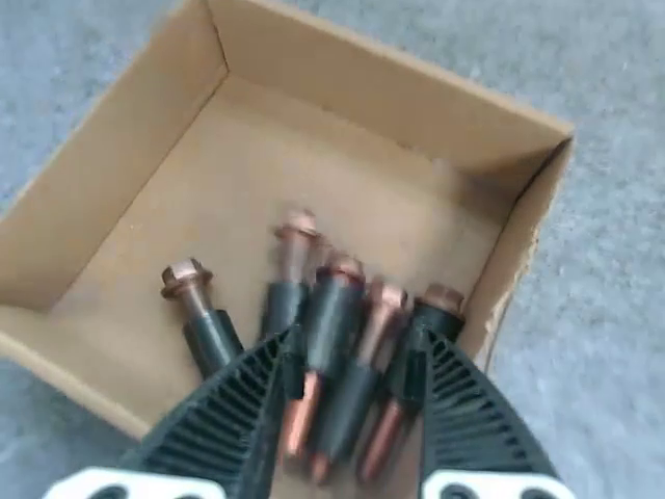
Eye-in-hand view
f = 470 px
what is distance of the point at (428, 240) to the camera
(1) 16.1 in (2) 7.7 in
2
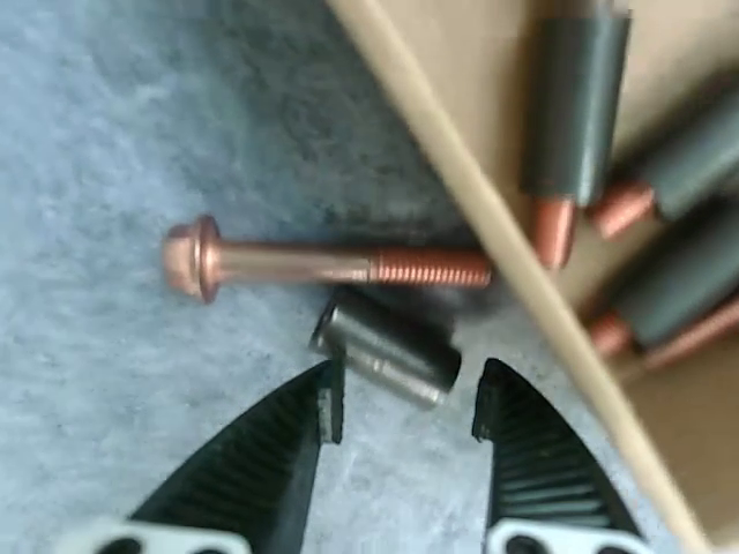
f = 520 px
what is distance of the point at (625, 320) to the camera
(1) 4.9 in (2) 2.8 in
1
